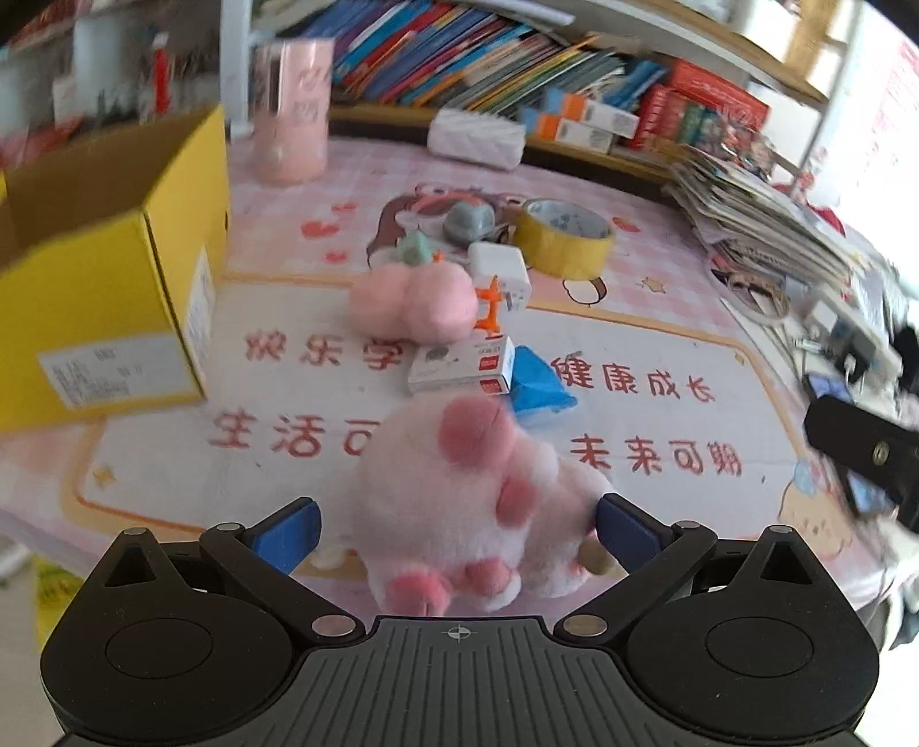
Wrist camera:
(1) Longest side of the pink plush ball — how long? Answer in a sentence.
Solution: The real-world length of the pink plush ball comes to approximately 7.6 centimetres.
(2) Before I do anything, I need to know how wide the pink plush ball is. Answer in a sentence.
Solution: The width of the pink plush ball is 4.5 centimetres.
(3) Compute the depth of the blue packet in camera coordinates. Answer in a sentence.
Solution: The range from the camera to the blue packet is 22.8 centimetres.
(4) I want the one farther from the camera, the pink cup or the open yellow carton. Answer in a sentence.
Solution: Of the pair the pink cup and the open yellow carton, the one farther out is the pink cup.
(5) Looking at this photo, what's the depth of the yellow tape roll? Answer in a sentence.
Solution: Seen from the camera, the yellow tape roll lies at a depth of 32.5 centimetres.
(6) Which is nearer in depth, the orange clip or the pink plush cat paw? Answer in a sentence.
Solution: In this photo, of the orange clip and the pink plush cat paw, the one closer to the camera is the pink plush cat paw.
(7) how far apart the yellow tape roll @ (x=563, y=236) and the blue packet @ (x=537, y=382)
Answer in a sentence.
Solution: In the real scene, the yellow tape roll and the blue packet are separated by 16.1 centimetres, point to point.
